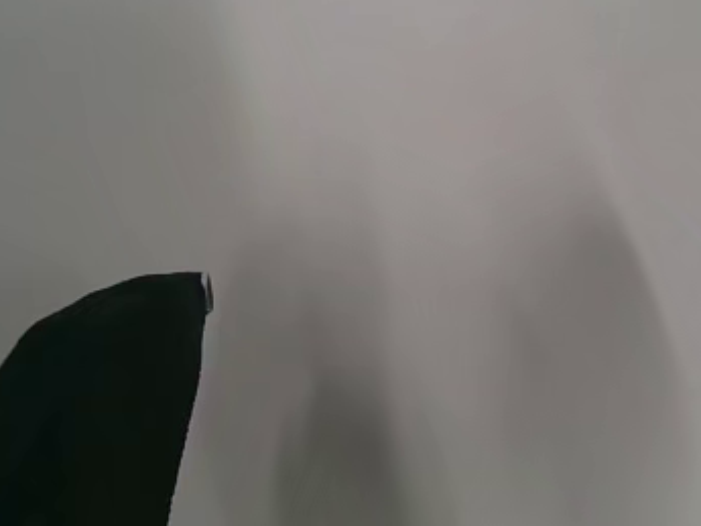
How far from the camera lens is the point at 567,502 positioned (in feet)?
0.387

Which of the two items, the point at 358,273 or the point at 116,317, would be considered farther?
the point at 358,273

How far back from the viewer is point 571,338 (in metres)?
0.128

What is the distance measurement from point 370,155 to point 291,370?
0.133 feet

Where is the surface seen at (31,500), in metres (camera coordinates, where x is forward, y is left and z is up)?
(0.064, 0.024, -0.018)

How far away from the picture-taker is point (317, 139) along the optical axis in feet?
0.462

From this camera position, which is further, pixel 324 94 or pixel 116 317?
pixel 324 94

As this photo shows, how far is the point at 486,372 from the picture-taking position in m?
0.126

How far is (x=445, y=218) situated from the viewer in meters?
0.136

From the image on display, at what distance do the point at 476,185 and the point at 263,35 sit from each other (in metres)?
0.048

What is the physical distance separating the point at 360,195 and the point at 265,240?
0.018 m

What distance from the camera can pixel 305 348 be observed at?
12.6 centimetres

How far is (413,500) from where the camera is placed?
0.118m

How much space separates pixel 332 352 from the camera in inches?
4.94

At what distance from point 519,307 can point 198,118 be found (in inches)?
2.48

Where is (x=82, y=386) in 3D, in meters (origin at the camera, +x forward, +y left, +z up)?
(0.072, 0.023, -0.011)

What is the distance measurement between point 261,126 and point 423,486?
0.066 metres

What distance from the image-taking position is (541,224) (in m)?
0.136

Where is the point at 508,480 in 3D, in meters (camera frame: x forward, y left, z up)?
(0.119, -0.024, -0.033)

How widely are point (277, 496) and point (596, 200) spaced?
0.073 m
